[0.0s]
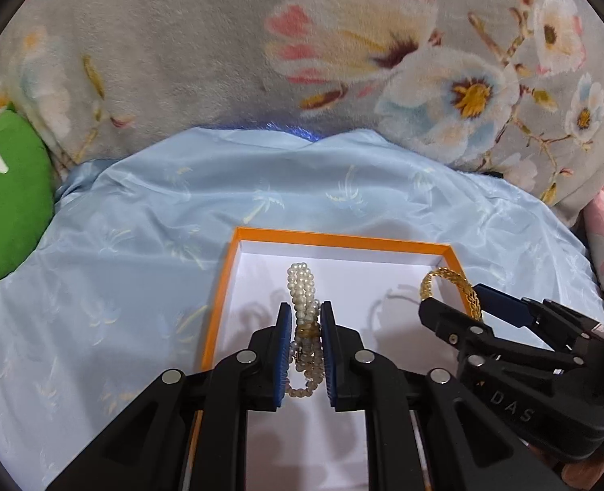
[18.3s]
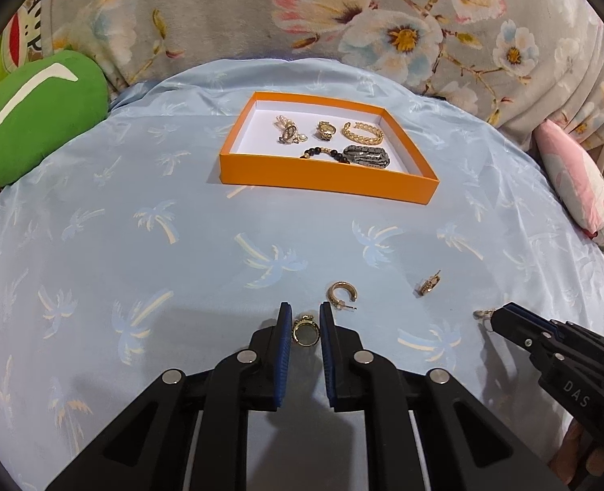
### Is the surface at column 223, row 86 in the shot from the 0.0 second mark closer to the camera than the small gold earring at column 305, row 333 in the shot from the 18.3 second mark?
No.

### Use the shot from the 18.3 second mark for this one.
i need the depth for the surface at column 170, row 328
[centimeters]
12.1

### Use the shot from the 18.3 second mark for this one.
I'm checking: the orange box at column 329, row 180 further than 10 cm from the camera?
Yes.

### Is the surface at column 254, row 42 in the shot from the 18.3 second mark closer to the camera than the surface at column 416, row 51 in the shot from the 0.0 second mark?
No.

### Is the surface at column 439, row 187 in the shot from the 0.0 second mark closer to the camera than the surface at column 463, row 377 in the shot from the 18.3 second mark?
No.

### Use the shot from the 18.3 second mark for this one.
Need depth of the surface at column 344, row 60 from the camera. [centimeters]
39.8

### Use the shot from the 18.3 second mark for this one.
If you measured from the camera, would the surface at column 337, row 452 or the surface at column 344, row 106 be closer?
surface at column 337, row 452

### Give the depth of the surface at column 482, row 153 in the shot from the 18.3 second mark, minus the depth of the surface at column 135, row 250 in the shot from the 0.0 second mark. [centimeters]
13.6

